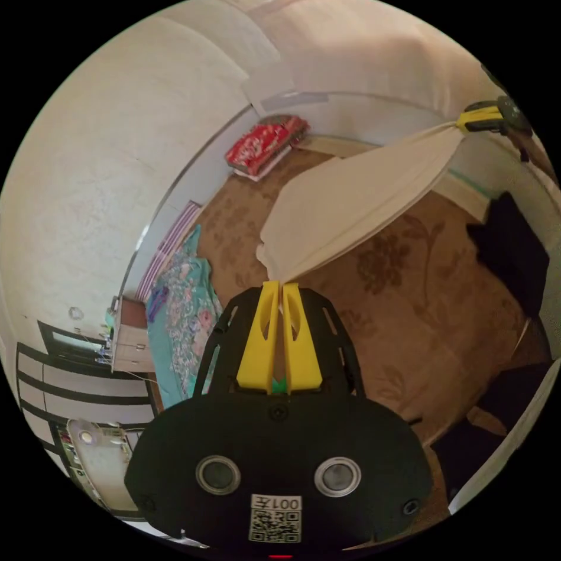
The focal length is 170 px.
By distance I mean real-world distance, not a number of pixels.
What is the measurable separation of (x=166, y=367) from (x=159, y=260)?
114.1 cm

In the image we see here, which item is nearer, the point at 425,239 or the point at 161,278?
the point at 425,239

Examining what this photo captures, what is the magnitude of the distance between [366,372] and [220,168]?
1.87 meters

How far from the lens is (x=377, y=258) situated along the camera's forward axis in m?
0.53

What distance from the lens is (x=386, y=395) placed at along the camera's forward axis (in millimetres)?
377

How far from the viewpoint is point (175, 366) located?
989 millimetres

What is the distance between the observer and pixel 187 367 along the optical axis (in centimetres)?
90.1

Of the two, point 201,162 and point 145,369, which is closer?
point 201,162

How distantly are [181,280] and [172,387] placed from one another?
867mm

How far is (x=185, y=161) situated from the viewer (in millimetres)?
1154

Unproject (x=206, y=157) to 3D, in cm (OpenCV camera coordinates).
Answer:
(-69.6, -115.3, 122.6)

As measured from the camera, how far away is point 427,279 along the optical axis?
1.370 feet

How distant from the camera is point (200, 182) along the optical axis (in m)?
1.35

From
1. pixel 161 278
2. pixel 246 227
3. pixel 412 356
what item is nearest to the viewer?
pixel 412 356

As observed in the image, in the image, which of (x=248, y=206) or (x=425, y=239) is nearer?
(x=425, y=239)

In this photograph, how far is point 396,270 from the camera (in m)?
0.48

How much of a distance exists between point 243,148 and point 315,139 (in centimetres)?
56.5

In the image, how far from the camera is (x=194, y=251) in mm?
1278

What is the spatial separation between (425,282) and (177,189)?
6.275 ft

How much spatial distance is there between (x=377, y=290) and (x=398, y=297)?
76 mm

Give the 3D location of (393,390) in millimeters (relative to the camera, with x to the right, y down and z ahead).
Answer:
(348, 337, 371)

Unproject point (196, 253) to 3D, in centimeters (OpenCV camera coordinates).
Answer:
(-68.7, -22.5, 125.6)

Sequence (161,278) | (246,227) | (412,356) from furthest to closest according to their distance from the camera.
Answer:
(161,278) > (246,227) > (412,356)
